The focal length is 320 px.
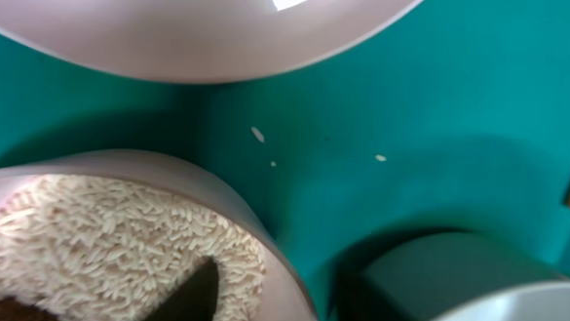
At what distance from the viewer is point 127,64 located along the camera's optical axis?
8.7cm

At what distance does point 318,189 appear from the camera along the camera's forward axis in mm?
127

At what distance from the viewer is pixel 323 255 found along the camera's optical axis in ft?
0.451

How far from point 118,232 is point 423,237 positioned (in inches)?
4.89

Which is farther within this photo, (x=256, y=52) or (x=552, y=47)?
(x=552, y=47)

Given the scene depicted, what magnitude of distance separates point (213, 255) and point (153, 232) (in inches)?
0.88

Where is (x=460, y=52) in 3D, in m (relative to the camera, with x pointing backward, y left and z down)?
(-0.117, -0.065, -0.040)

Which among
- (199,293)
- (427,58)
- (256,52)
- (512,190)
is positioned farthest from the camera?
(512,190)

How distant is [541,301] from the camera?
14.2cm

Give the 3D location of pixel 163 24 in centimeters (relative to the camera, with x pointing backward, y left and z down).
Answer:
(-9.5, 3.7, -4.1)

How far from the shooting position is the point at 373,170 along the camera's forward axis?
0.128m

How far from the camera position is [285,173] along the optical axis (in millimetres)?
122

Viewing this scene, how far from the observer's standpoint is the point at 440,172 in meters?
0.133

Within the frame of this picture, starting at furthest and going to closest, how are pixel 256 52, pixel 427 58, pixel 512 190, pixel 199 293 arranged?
1. pixel 512 190
2. pixel 427 58
3. pixel 256 52
4. pixel 199 293

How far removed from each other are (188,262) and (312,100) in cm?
7.3

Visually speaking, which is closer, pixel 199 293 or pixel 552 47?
pixel 199 293

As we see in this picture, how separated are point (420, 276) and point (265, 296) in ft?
0.187

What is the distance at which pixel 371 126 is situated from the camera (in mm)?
121

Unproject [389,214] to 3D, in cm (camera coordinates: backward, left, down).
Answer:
(-13.6, -4.4, 2.3)

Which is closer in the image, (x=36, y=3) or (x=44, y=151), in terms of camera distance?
(x=36, y=3)

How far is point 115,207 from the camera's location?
10.0 centimetres

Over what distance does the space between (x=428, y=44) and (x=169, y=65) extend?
89 millimetres
